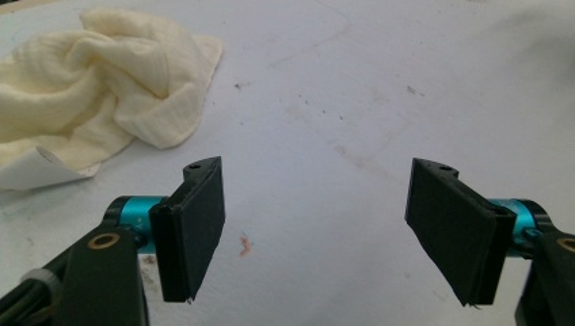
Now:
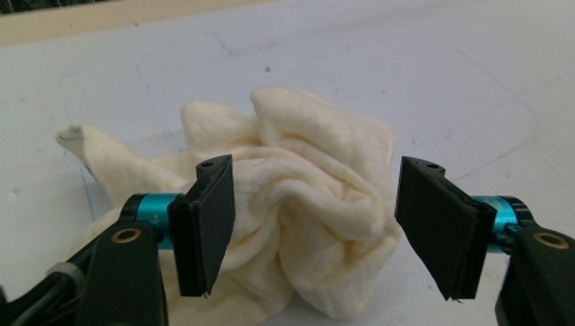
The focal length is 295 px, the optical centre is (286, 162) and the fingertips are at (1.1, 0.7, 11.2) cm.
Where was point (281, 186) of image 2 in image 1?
[78, 42]
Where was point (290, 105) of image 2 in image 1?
[102, 11]
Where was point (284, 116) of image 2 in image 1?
[97, 18]
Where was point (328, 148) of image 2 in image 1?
[132, 32]
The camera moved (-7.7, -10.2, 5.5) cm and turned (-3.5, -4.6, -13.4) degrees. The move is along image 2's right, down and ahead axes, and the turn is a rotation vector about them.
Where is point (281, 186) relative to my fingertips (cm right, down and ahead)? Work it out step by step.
In image 1: (78, 42)
Lens distortion: small
With the camera's turn undone = (78, 42) rotated by (3.5, 4.6, 13.4) degrees = (140, -15)
Disparity in y = -15 − 186 = -201 px
Pixels from centre = -15 − 162 = -177 px
Depth = (focal length × move down − pixels from centre × move ahead) ÷ disparity = (295 × (-10.2) − (-177) × 5.5) ÷ (-201) = (-3009 − (-973.5)) ÷ (-201) = -2035.5 ÷ (-201) = 10.1 cm
Right of the camera = (x − centre x) × depth ÷ focal length = (281 − 286) × 10.1 ÷ 295 = -0.2 cm
Down from the camera = (y − centre y) × depth ÷ focal length = (186 − 162) × 10.1 ÷ 295 = 0.8 cm
Offset = (right, down, depth) − fingertips = (-0.2, 0.8, 10.1) − (1.1, 0.7, 11.2) = (-1.3, 0.1, -1.1) cm
If I closed now, would that point be between the fingertips? yes
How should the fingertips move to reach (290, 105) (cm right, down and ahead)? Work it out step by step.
In image 1: (102, 11)
Lens distortion: small
With the camera's turn undone = (102, 11) rotated by (3.5, 4.6, 13.4) degrees = (168, -42)
Disparity in y = -42 − 105 = -147 px
Pixels from centre = -42 − 162 = -204 px
Depth = (focal length × move down − pixels from centre × move ahead) ÷ disparity = (295 × (-10.2) − (-204) × 5.5) ÷ (-147) = (-3009 − (-1122)) ÷ (-147) = -1887 ÷ (-147) = 12.8 cm
Right of the camera = (x − centre x) × depth ÷ focal length = (290 − 286) × 12.8 ÷ 295 = 0.2 cm
Down from the camera = (y − centre y) × depth ÷ focal length = (105 − 162) × 12.8 ÷ 295 = -2.5 cm
Offset = (right, down, depth) − fingertips = (0.2, -2.5, 12.8) − (1.1, 0.7, 11.2) = (-0.9, -3.2, 1.6) cm
If I closed now, would that point be between the fingertips? no
